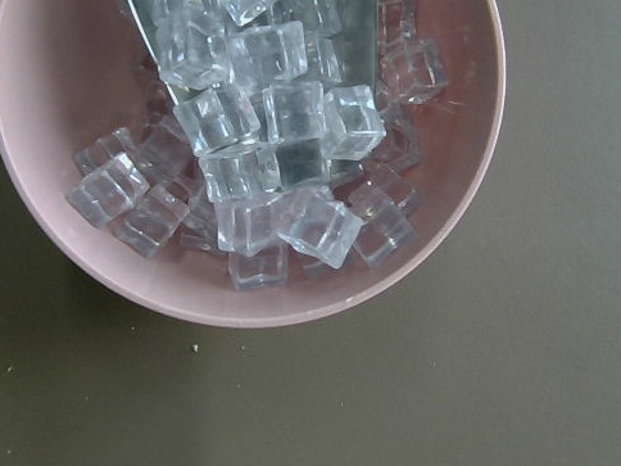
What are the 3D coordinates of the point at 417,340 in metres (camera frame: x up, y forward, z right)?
(-0.058, 0.327, 0.058)

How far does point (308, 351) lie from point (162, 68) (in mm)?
169

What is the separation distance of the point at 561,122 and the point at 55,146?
0.866 feet

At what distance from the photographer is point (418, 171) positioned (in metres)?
0.281

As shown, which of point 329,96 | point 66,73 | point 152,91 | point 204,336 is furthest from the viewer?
point 204,336

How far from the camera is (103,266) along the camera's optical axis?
22.9cm

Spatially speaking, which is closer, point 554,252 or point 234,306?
point 234,306

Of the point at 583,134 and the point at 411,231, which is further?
the point at 583,134

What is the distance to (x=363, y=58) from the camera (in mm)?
240

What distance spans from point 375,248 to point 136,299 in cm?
9.8

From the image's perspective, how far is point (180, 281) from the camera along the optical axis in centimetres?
25.6

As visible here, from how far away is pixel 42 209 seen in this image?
0.222 meters

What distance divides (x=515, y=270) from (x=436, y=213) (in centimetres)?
11.0

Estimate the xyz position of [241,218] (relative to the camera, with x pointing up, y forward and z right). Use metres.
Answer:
(0.006, 0.244, -0.028)

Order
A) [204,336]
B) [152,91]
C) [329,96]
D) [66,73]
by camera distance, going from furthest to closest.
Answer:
[204,336]
[152,91]
[66,73]
[329,96]

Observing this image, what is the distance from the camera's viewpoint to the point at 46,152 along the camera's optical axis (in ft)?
0.802

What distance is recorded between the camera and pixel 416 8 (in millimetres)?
274

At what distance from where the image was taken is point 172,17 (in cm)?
22.8

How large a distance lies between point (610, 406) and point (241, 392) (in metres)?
0.201

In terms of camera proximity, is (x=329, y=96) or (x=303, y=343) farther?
(x=303, y=343)

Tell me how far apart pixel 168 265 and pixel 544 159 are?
0.695 feet

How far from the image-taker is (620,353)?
0.335 m

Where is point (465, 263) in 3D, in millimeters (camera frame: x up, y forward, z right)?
(-17, 330, 85)
